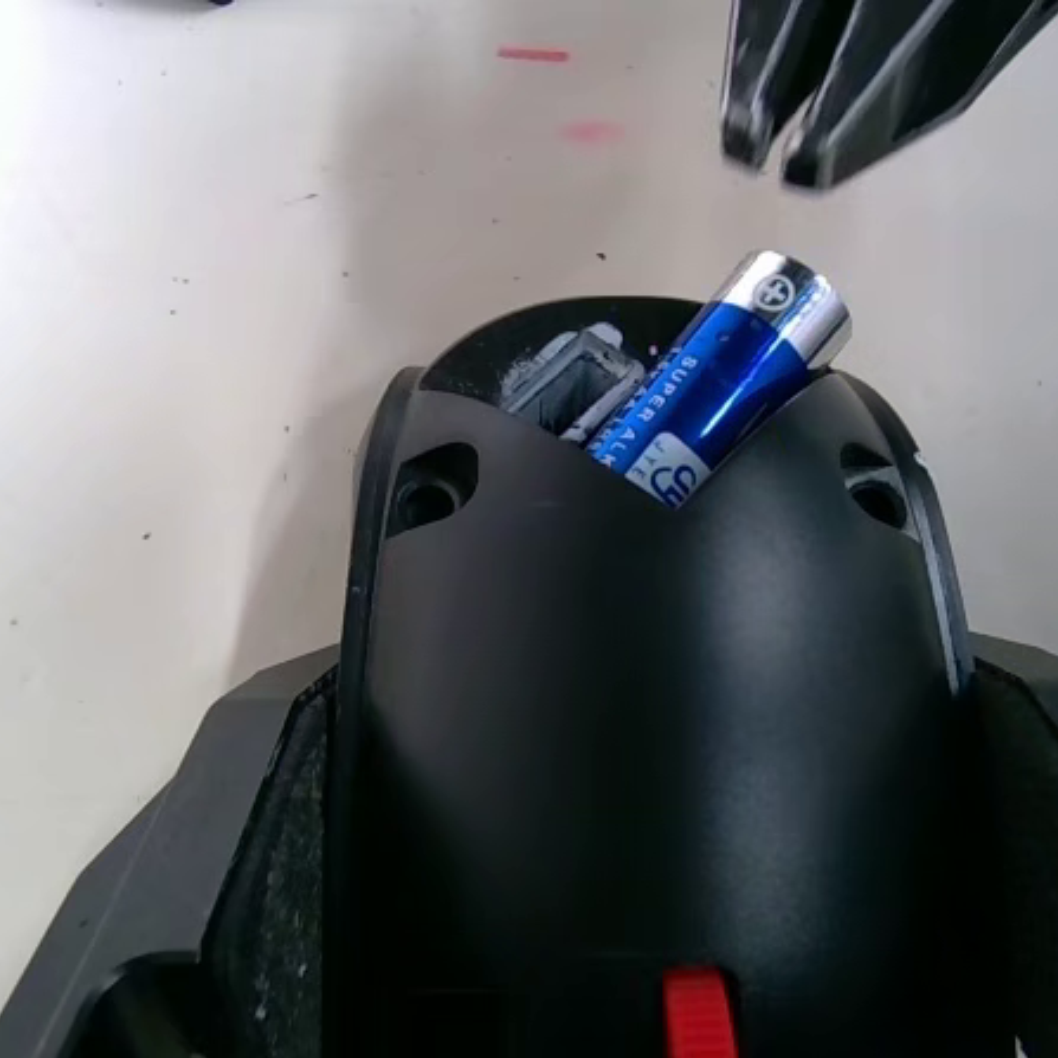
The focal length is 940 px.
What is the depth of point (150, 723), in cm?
10.6
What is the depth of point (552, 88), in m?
0.152
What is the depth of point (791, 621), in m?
0.082
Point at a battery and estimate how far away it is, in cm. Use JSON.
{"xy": [772, 325], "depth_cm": 8.9}
